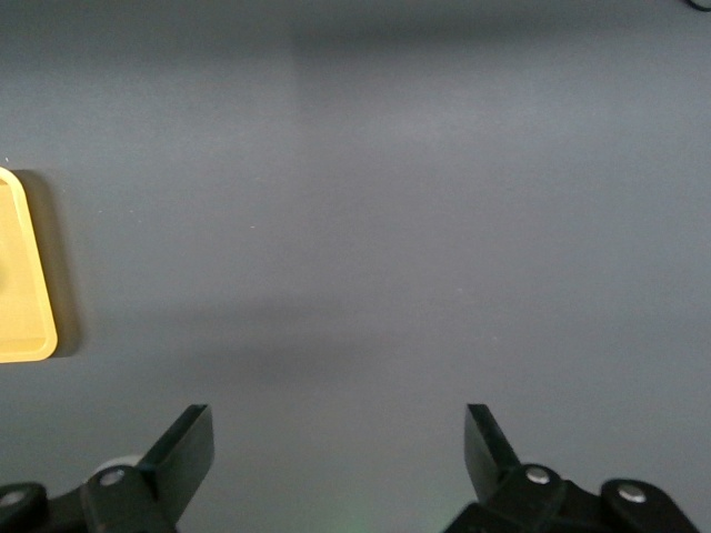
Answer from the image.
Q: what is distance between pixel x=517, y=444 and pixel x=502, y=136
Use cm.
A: approx 44.3 centimetres
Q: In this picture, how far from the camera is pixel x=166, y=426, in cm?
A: It's about 64.1 centimetres away.
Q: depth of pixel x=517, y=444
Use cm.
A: I'd estimate 63.4 centimetres.
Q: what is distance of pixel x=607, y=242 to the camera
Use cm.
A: Approximately 56.8 centimetres.
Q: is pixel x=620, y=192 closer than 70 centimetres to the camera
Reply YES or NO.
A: YES.
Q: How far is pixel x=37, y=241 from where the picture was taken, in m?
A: Around 0.581 metres.
